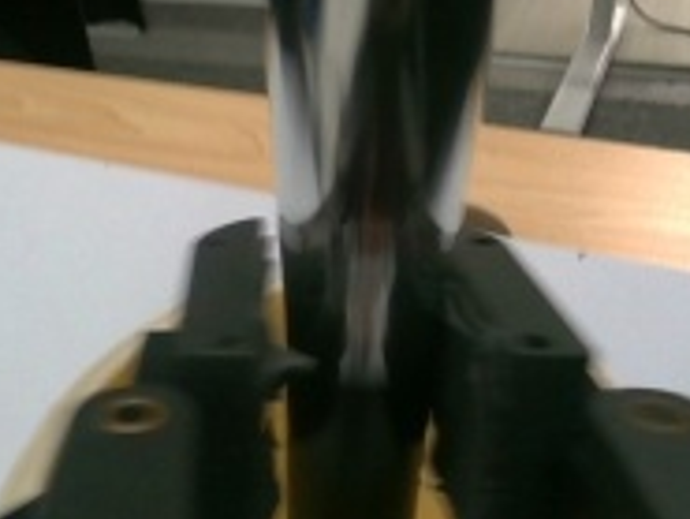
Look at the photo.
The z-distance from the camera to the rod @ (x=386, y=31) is 73mm.
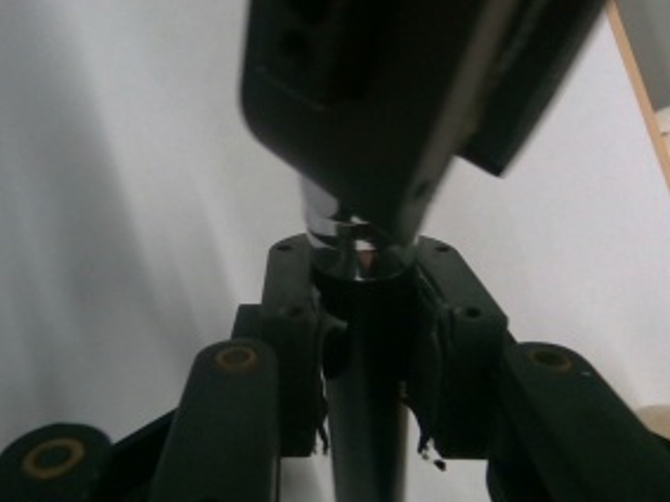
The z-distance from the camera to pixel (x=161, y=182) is 135mm.
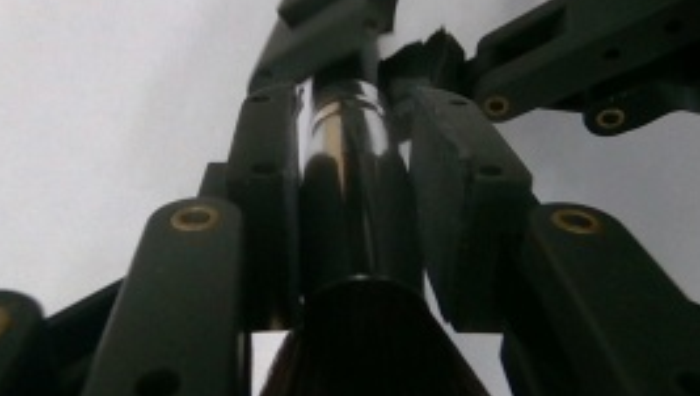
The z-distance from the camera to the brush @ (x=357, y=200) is 93mm.
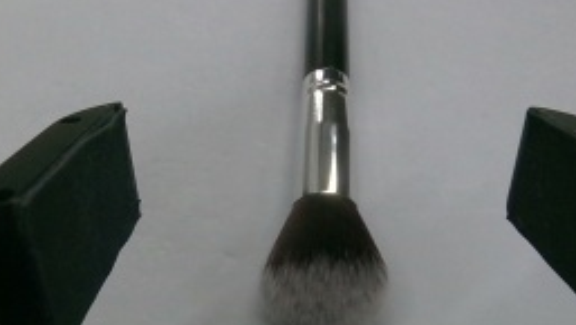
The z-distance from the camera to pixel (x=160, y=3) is 210mm.
